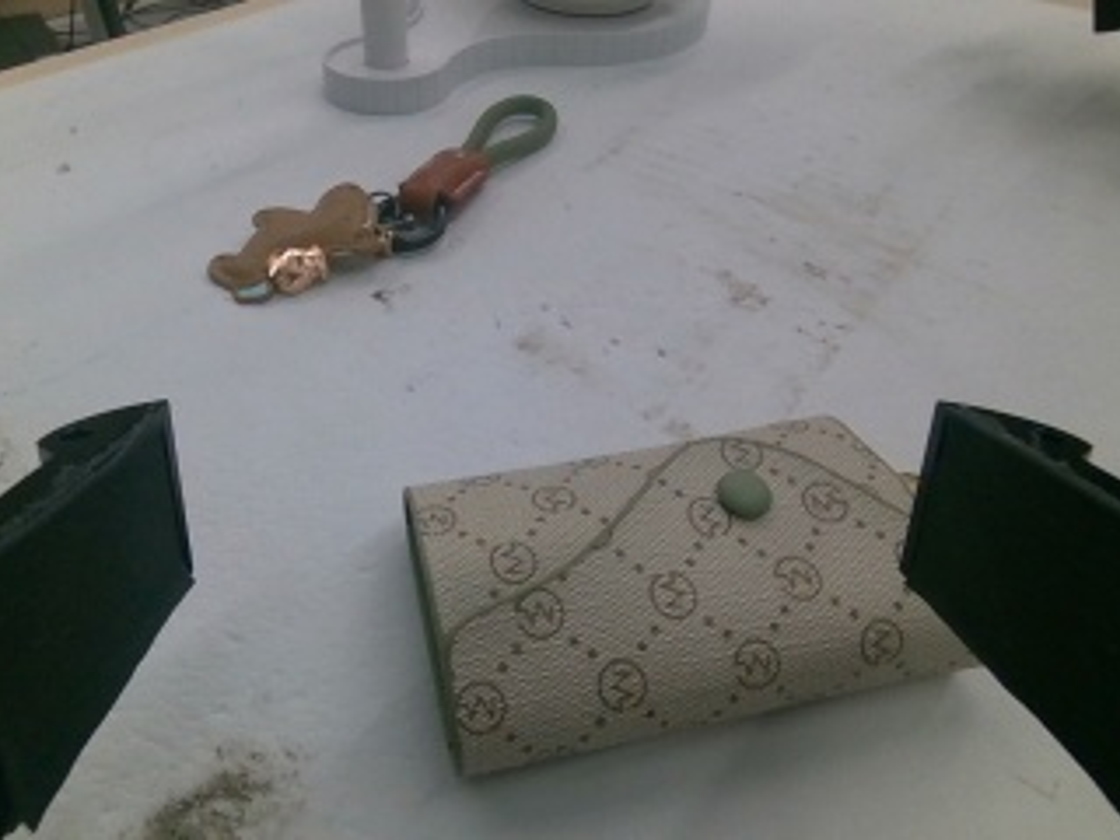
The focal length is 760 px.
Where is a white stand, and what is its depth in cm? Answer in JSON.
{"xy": [390, 71], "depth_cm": 33.5}
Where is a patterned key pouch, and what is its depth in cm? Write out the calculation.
Location: (638, 614)
Edge pixels: (657, 450), (714, 717)
Span in the image = √((714 - 657)² + (717 - 450)²) = 273 px
Real span ≈ 5.2 cm
Distance from the camera = focal length · real span / span in the image = 760 · 5.2 / 273 = 14.5 cm
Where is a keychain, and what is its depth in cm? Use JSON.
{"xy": [369, 225], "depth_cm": 25.1}
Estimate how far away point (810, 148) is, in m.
0.325
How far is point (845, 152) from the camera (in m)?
0.324
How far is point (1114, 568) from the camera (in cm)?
6.9
